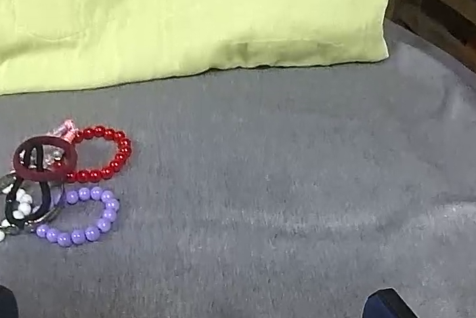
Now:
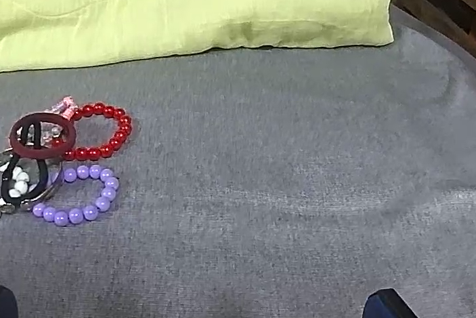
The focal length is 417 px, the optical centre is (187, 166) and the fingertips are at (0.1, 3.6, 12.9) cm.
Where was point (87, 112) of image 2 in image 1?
[87, 135]
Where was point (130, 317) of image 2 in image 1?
out of view
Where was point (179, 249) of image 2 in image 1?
[178, 267]
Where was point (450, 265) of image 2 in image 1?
[446, 276]
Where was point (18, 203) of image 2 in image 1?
[22, 225]
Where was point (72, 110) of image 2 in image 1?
[73, 133]
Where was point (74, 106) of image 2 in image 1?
[75, 129]
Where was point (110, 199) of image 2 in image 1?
[110, 220]
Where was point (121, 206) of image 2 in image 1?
[121, 227]
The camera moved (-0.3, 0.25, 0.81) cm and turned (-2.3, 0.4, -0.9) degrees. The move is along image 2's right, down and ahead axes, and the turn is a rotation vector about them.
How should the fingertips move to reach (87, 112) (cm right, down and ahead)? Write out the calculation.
Match in image 1: (87, 135)
Lens distortion: small
Without the rotation = (87, 135) rotated by (2.3, -0.4, 0.9) degrees = (84, 116)
Shift in y = 116 - 112 = 4 px, too small to triangulate
Depth by eye ≈ 33.3 cm
Right of the camera ≈ -8.2 cm
Down from the camera ≈ -4.4 cm
From the fingertips = (right, down, depth) - fingertips = (-8.2, -4.4, 33.3) - (0.1, 3.6, 12.9) = (-8.3, -8.0, 20.4) cm
Is that point where the fingertips would close? no
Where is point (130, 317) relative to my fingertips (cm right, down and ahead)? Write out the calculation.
Match in image 1: out of view, so can't triangulate
Depth by eye ≈ 20.9 cm
Right of the camera ≈ -3.0 cm
Down from the camera ≈ 8.0 cm
From the fingertips = (right, down, depth) - fingertips = (-3.0, 8.0, 20.9) - (0.1, 3.6, 12.9) = (-3.1, 4.4, 8.0) cm
Is that point where the fingertips would close? no
